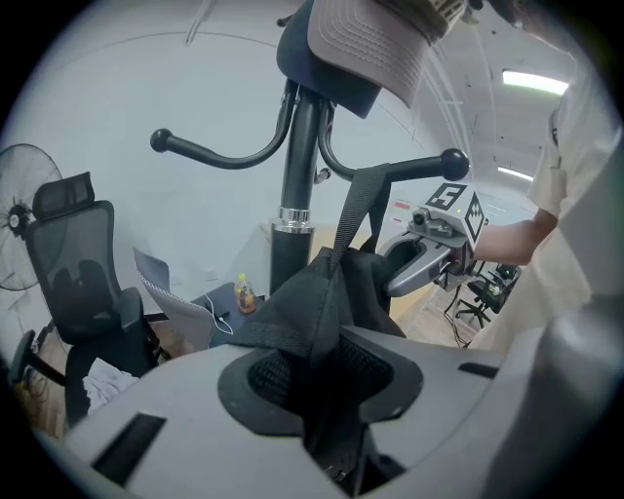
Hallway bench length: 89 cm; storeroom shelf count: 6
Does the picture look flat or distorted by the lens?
It looks distorted by a wide fisheye lens, with curved lines and dark, rounded corners.
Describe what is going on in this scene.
In a white-walled office, a person in a light top is using a hand-held device beside a black stand with curved hooks. A black bag hangs from one of the hooks, and caps sit at the top. Office chairs and a fan are in the background.
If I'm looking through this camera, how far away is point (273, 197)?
around 102.3 centimeters
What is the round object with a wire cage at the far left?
A fan
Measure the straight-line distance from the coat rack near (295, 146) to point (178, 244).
around 112.4 centimeters
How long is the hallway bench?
89 cm
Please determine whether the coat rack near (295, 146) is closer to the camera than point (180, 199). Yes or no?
yes
